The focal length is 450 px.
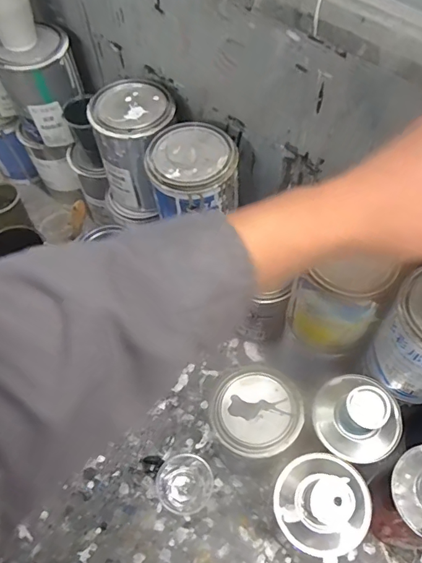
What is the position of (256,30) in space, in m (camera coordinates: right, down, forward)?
(0.047, -0.247, 0.471)

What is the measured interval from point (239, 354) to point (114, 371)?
0.47m

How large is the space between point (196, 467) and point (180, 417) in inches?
2.96

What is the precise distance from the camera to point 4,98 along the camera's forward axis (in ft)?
2.52

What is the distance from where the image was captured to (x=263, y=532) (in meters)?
0.55

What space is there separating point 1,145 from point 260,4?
0.59 m

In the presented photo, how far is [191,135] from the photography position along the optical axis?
568 mm

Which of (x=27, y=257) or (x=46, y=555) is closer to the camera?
(x=27, y=257)

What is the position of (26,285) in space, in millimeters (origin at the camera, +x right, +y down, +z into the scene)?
(-91, 3, 231)

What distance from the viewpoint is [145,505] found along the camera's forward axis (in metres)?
0.58

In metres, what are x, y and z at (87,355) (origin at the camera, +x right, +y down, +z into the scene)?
(-0.061, 0.038, 0.225)

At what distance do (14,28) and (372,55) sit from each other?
20.36 inches

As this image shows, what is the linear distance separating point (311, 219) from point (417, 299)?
0.25 m

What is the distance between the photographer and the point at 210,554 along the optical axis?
54.6 cm

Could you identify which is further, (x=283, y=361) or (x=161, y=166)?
(x=283, y=361)

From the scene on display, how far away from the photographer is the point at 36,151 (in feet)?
2.56

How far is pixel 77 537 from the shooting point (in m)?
0.57

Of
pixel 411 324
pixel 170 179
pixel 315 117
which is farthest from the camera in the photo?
pixel 170 179

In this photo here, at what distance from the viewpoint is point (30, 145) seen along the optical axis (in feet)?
2.54

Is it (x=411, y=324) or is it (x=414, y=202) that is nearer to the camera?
(x=414, y=202)

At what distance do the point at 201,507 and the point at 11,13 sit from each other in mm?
695

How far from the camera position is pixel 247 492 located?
1.897 feet

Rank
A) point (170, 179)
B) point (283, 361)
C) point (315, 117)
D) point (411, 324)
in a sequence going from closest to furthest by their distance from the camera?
point (411, 324)
point (315, 117)
point (170, 179)
point (283, 361)
